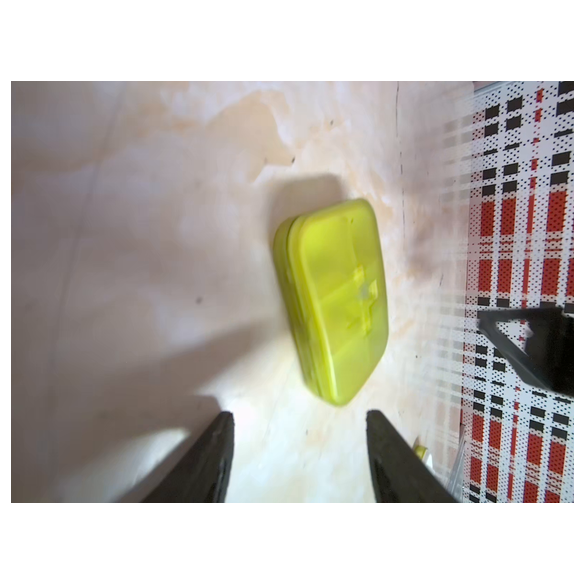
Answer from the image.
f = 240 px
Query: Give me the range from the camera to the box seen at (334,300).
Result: 0.114 m
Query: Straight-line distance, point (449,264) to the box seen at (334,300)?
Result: 0.341 m
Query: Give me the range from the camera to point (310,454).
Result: 0.141 m
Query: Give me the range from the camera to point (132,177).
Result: 0.071 m
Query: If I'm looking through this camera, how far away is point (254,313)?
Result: 0.107 m
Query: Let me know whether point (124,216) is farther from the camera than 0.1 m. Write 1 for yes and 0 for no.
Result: 0
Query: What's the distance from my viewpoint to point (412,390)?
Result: 0.271 m
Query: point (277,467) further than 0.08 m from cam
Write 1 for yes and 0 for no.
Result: 1
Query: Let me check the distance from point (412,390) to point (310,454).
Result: 0.183 m
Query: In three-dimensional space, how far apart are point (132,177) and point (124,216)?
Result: 0.011 m
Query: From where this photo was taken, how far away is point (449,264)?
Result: 0.366 m
